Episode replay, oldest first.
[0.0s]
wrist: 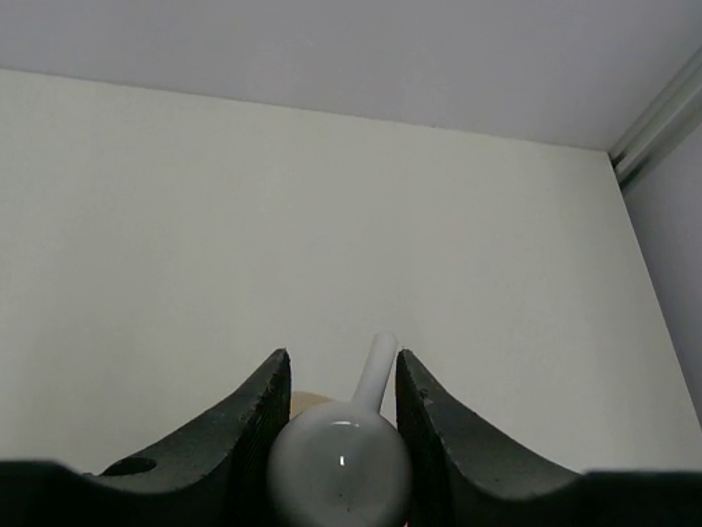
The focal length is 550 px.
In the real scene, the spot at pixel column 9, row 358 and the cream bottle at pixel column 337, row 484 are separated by 30.0 cm, point to point.
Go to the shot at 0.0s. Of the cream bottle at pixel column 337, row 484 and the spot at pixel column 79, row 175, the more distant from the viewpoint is the spot at pixel column 79, row 175.
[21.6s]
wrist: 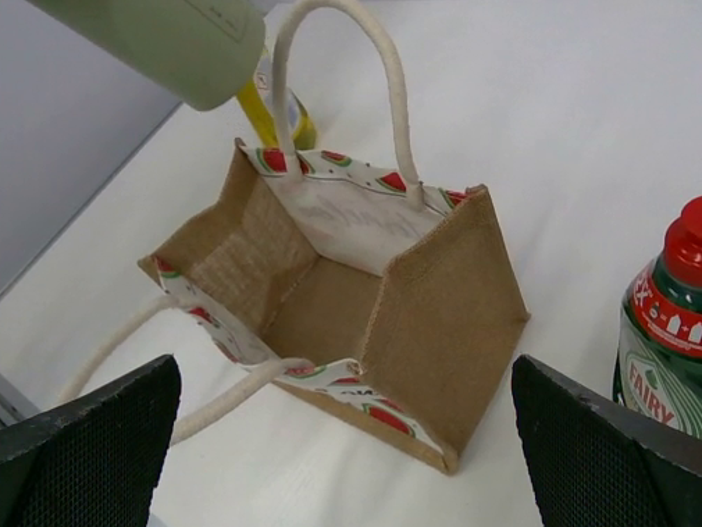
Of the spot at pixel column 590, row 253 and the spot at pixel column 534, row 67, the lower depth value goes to the spot at pixel column 590, row 253.
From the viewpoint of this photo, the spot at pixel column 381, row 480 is 38.5 cm away.
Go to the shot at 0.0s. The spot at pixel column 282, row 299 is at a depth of 37.9 cm.
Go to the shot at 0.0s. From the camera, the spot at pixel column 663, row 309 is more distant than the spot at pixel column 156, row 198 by 7.4 cm.
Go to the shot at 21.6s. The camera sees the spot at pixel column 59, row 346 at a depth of 61.2 cm.
